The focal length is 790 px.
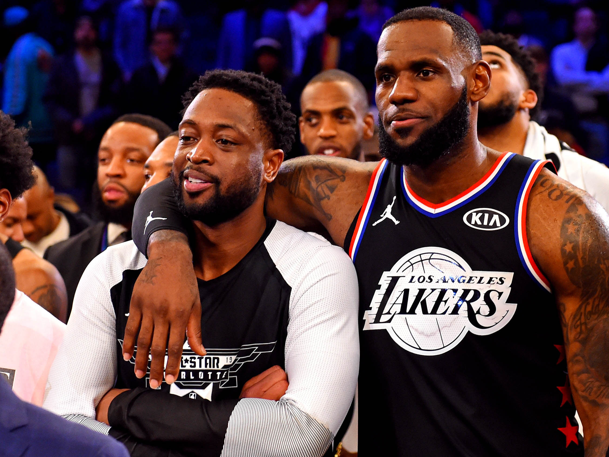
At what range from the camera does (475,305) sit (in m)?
2.47

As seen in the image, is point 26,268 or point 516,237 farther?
point 26,268

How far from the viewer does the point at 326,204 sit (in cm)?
276

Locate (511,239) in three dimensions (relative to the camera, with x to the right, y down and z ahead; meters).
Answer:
(0.65, 0.04, 2.48)

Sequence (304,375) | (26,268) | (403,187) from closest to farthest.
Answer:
1. (304,375)
2. (403,187)
3. (26,268)

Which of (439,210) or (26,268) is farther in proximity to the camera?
(26,268)

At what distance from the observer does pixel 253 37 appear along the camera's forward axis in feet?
28.2

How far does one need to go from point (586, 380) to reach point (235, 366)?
1.06 metres

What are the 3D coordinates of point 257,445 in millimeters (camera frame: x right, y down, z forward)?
(-129, 594, 2165)

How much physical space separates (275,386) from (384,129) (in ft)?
3.05

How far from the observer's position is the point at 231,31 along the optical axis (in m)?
8.72

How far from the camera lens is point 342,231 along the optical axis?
271 centimetres

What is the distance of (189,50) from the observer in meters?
9.49

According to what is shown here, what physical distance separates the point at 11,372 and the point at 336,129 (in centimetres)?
274

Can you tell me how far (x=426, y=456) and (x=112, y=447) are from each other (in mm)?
1148

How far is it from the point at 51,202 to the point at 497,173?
13.4ft

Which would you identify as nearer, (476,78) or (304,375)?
(304,375)

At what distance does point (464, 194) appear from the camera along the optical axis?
261 cm

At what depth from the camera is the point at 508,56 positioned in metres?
4.46

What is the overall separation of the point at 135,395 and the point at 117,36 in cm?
718

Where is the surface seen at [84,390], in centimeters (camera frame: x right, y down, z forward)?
(-65, 48, 234)

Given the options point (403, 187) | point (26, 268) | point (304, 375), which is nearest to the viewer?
point (304, 375)

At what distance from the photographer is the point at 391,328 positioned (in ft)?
8.28
